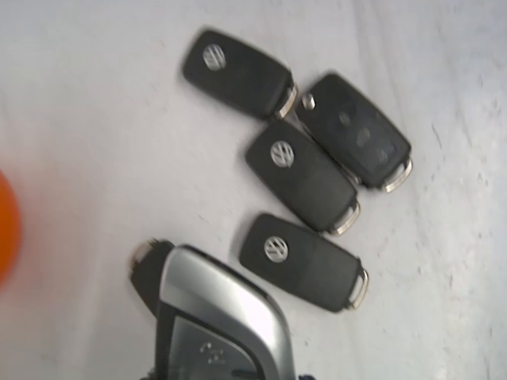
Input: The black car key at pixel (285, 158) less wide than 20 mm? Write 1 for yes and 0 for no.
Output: 0
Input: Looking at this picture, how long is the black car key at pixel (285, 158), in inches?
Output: About 2.7 in.
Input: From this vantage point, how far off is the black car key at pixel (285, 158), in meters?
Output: About 0.178 m.
